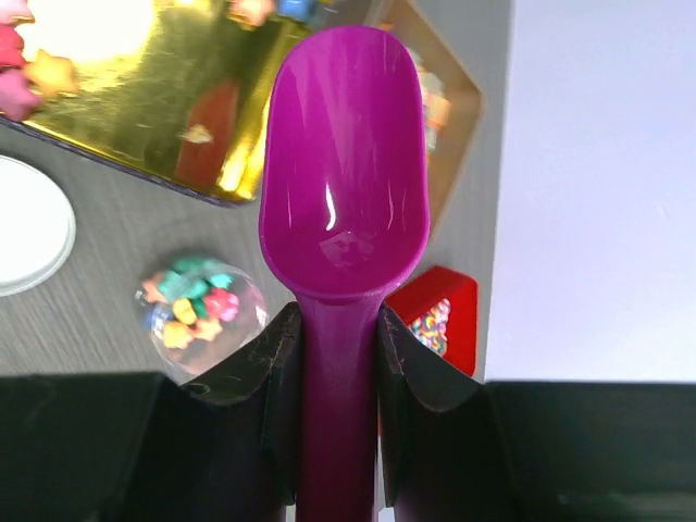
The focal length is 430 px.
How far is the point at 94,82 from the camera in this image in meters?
0.257

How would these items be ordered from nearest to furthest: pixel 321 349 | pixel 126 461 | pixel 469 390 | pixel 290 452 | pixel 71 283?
1. pixel 126 461
2. pixel 469 390
3. pixel 290 452
4. pixel 321 349
5. pixel 71 283

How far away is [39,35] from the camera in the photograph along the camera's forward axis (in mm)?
234

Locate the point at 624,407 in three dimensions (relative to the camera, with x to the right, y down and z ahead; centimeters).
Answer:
(2.2, 1.2, 3.3)

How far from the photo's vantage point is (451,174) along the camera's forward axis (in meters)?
0.465

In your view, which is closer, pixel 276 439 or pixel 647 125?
pixel 276 439

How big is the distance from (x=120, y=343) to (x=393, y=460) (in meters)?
0.304

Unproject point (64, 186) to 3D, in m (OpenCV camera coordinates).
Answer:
(-0.181, -0.047, 0.268)

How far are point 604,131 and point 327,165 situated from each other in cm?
51.9

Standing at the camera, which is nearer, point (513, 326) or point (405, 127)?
point (405, 127)

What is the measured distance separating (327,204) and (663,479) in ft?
0.340

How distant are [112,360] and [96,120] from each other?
17.6 cm

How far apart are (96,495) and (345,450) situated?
9.3 cm

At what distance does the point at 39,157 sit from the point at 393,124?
24.1 centimetres

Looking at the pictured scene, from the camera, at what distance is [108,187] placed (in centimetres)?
28.5

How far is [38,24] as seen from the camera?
23.2cm

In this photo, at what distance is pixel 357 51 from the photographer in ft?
0.406

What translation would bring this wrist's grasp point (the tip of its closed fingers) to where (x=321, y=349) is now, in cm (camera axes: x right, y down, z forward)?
(-0.5, 0.6, -3.3)

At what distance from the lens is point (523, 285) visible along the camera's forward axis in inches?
26.66

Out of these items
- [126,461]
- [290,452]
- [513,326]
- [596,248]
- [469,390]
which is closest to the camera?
[126,461]

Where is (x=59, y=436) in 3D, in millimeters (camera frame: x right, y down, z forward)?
(-22, 13, 31)

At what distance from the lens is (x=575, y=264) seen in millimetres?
600

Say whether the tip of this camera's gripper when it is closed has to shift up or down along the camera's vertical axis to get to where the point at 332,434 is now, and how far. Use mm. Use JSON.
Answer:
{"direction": "down", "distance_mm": 29}

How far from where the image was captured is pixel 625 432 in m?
0.032

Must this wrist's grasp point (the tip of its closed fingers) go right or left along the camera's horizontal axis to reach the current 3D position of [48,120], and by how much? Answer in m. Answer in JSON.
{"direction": "left", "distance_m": 0.174}

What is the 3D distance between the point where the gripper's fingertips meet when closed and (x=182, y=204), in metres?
0.223

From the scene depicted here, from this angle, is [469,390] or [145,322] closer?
[469,390]
